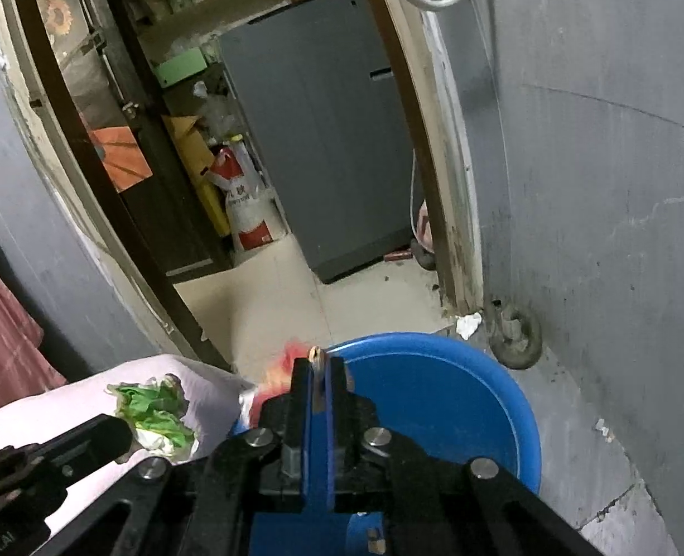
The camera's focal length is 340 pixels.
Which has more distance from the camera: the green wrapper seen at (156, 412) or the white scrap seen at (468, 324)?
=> the white scrap
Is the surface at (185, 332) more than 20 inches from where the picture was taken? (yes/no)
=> yes
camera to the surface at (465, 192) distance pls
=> around 26.1 inches
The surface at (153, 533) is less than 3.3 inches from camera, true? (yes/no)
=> yes
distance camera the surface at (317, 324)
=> around 40.6 inches
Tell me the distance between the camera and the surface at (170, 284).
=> around 30.1 inches
